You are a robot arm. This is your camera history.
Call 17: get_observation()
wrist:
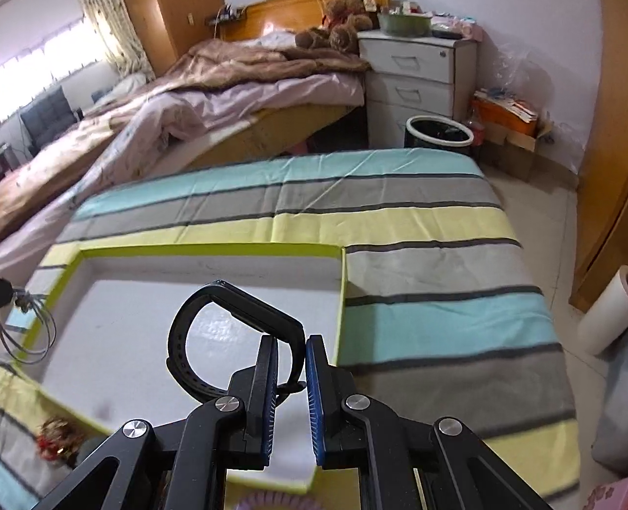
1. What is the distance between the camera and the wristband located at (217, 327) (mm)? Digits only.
204
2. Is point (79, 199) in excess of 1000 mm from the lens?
No
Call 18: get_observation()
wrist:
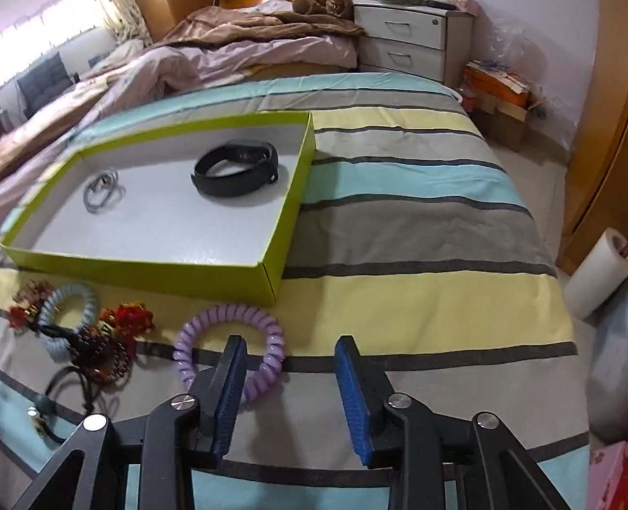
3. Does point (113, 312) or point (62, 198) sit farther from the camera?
point (62, 198)
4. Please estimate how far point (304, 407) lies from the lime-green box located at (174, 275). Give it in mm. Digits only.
88
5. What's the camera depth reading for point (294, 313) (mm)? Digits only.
145
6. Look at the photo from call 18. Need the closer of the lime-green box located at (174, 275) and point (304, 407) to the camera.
point (304, 407)
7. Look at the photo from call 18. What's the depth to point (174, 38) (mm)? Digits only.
1524
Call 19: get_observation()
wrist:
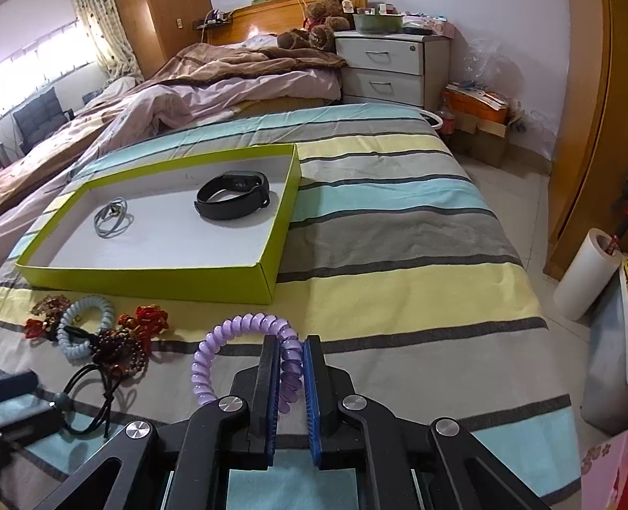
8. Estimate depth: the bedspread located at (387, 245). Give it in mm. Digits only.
198
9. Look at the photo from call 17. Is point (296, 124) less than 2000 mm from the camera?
Yes
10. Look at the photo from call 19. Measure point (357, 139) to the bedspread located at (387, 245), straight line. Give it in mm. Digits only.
175
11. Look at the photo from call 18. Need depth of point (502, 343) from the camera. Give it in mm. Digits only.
122
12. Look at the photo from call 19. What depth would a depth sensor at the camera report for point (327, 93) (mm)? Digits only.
1127
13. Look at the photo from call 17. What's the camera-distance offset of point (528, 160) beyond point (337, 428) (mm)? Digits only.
954
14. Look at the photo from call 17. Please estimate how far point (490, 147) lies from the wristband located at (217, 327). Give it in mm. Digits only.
1363
